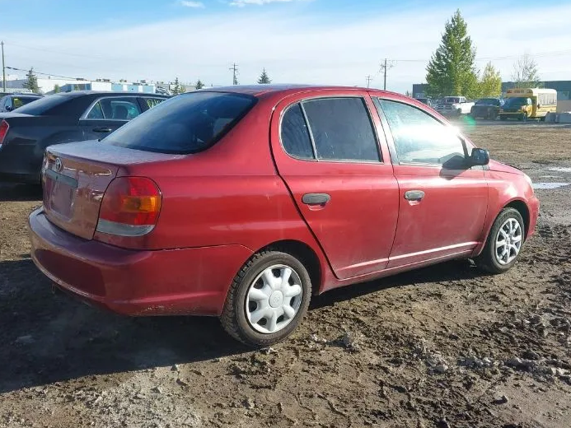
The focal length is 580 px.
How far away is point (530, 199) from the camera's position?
5.48 metres

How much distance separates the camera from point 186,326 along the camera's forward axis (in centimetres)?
401

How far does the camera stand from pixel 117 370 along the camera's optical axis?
133 inches

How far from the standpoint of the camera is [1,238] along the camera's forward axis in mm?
6166

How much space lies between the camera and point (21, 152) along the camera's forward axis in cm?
806

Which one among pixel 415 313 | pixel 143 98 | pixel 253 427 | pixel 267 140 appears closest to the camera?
pixel 253 427

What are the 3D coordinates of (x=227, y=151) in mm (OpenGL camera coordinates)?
(-339, 371, -3440)

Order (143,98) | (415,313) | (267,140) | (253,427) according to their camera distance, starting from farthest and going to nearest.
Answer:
(143,98) → (415,313) → (267,140) → (253,427)

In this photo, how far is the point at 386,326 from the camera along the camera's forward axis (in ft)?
13.3

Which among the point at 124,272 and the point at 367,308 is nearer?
the point at 124,272

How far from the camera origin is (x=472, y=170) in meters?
4.83

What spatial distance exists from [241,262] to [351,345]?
0.94 metres

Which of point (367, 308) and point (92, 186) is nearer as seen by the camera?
point (92, 186)

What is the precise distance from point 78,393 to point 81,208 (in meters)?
1.02

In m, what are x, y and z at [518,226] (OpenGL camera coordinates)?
(2.18, -0.12, -5.41)

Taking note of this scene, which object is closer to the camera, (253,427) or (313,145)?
(253,427)

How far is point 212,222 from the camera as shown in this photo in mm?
3283

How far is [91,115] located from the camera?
860 cm

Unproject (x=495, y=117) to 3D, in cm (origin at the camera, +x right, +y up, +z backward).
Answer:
(1659, 764, -4570)

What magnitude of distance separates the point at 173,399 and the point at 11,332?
4.63 ft

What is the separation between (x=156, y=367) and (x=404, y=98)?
8.99 ft

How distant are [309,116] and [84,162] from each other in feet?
4.78

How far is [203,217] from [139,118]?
1509mm
